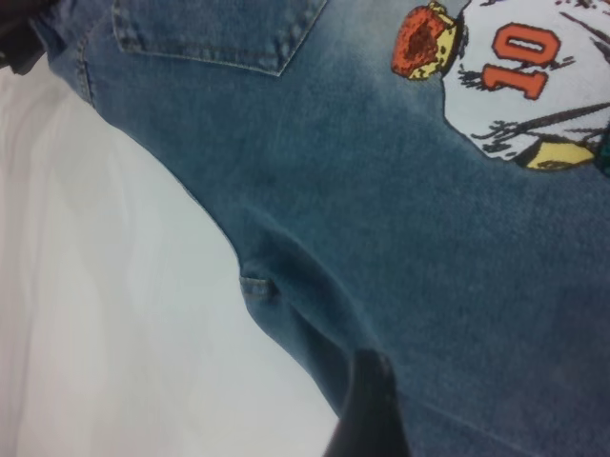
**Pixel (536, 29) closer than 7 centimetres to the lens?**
no

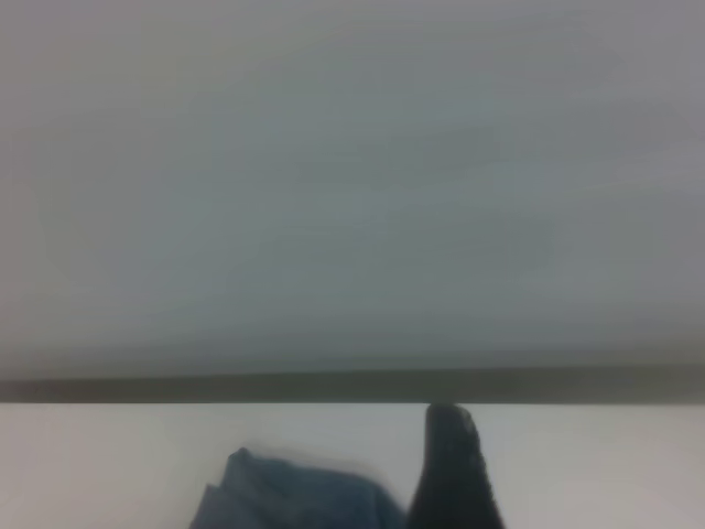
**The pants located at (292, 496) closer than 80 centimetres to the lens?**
yes

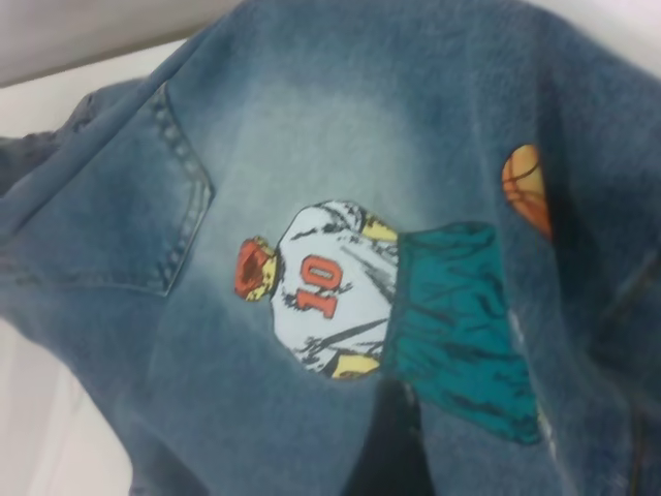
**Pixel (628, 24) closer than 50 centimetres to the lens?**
yes

